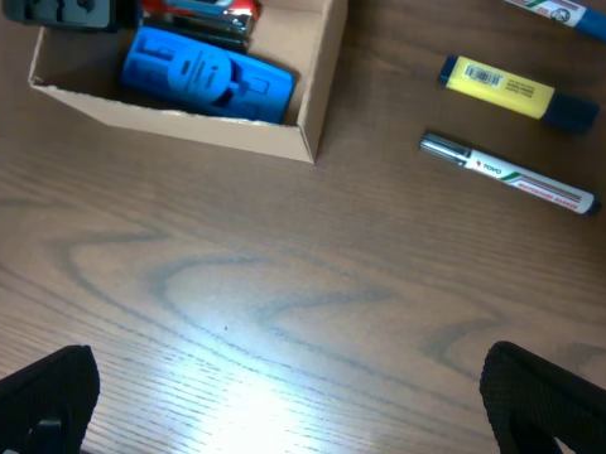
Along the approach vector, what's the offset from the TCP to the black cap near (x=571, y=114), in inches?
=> 9.4 inches
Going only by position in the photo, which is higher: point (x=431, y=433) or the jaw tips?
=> the jaw tips
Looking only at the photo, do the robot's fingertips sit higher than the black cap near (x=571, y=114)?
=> no
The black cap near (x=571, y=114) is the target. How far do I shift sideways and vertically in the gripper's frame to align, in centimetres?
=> right 21.0 centimetres, then up 2.1 centimetres
